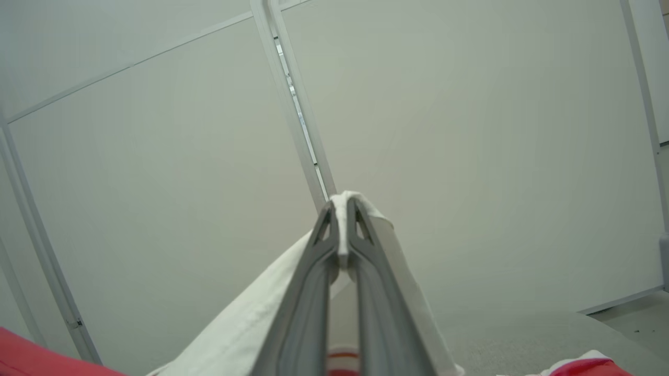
Depth to the spot at pixel (52, 190), please.
A) 694mm
B) 339mm
C) 485mm
D) 237mm
A
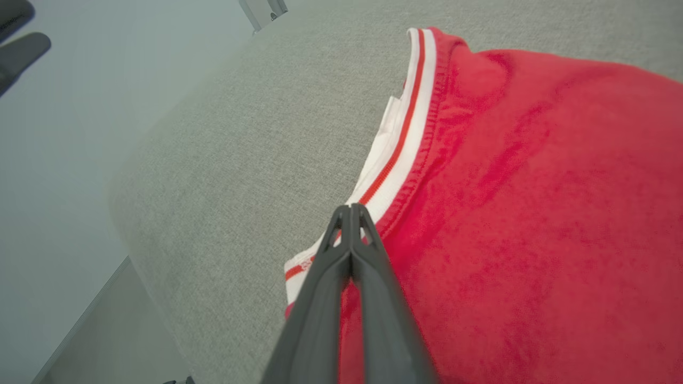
Depth to the spot at pixel (559, 19), please.
A) 326mm
B) 42mm
C) 165mm
D) 83mm
C
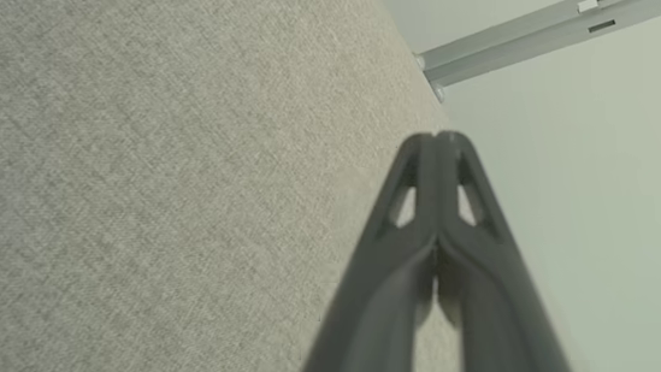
Depth to the spot at pixel (261, 68), please.
A) 140mm
B) 501mm
C) 265mm
D) 949mm
C
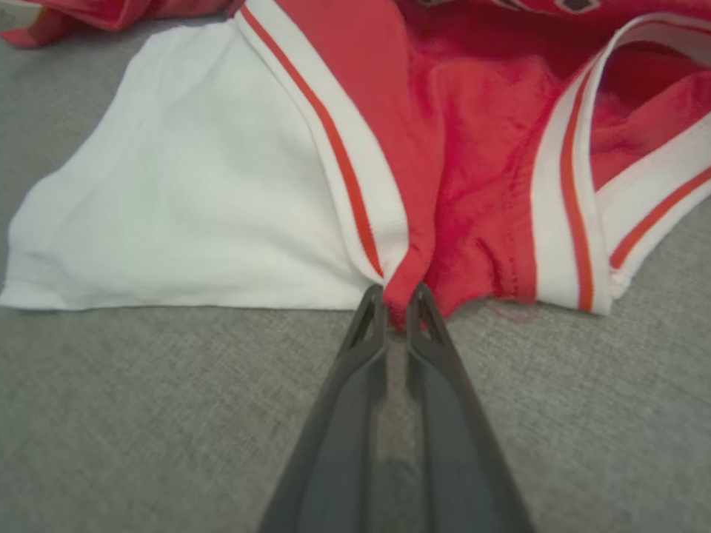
Depth to the spot at pixel (406, 459), please.
A) 921mm
B) 89mm
C) 422mm
D) 194mm
B
